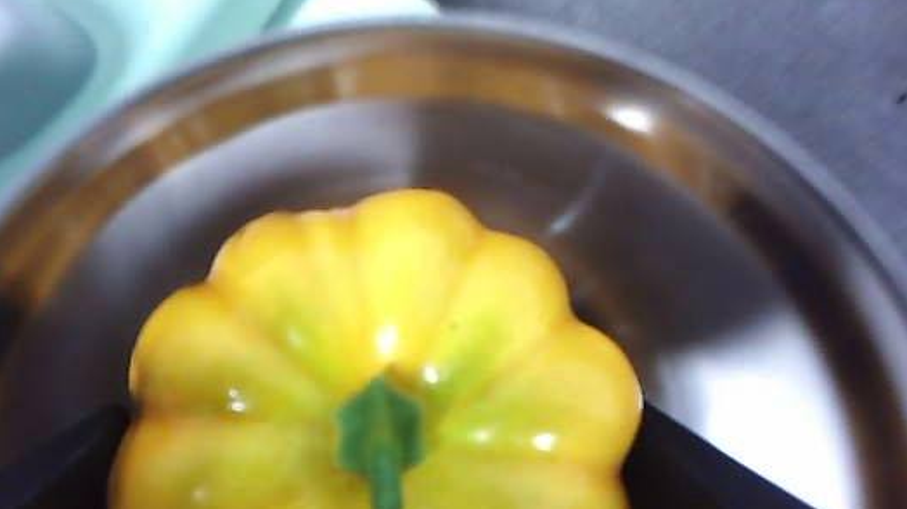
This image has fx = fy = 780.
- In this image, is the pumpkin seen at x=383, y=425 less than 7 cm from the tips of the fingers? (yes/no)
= Yes.
